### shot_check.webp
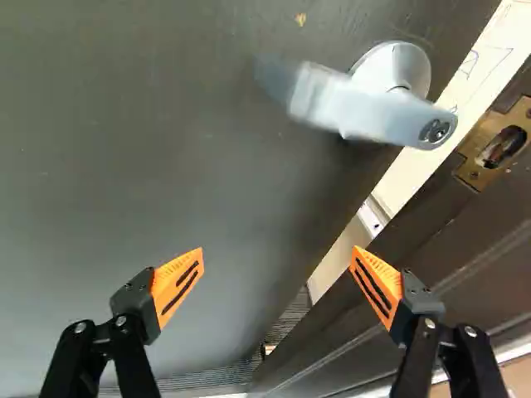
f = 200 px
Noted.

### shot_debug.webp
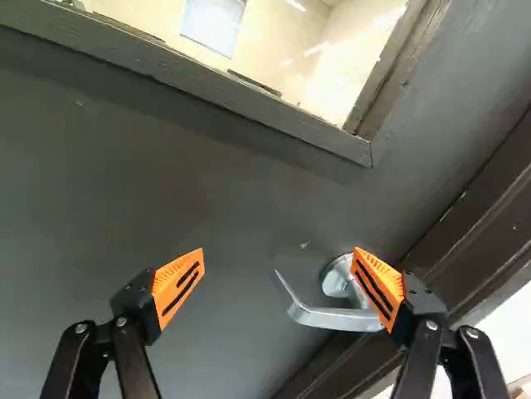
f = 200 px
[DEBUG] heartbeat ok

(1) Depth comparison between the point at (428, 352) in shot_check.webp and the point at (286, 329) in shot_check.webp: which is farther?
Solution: the point at (286, 329) in shot_check.webp
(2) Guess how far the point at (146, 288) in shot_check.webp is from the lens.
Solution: ~118 mm
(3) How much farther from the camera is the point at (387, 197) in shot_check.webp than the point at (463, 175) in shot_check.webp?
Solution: ~450 mm
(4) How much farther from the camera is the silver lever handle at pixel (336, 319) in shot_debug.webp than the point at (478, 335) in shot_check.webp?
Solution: 109 mm
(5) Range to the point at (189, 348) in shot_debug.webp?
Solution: ~303 mm
